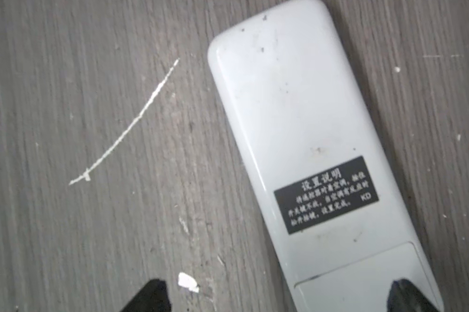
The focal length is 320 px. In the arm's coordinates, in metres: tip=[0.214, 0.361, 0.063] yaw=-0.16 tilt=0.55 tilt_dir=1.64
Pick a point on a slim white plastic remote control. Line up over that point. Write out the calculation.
Slim white plastic remote control: at (333, 208)
Where the gripper would land: (288, 261)
Gap right in the picture ≈ 0.017 m
Gap up in the picture ≈ 0.019 m
Picture right, in the arm's axes = (cos(yaw), sin(yaw)) = (cos(-0.16), sin(-0.16)) = (0.987, -0.159)
Picture up, in the arm's axes = (-sin(yaw), cos(yaw)) = (0.159, 0.987)
Move = gap right · picture right + gap up · picture up = 0.017 · (0.987, -0.159) + 0.019 · (0.159, 0.987) = (0.020, 0.016) m
Goal = tip + move = (0.214, 0.361) + (0.020, 0.016) = (0.234, 0.377) m
Length of the move = √(0.020² + 0.016²) = 0.026 m
Lined up already (within 0.02 m)? 0.026 ≥ 0.02, so no
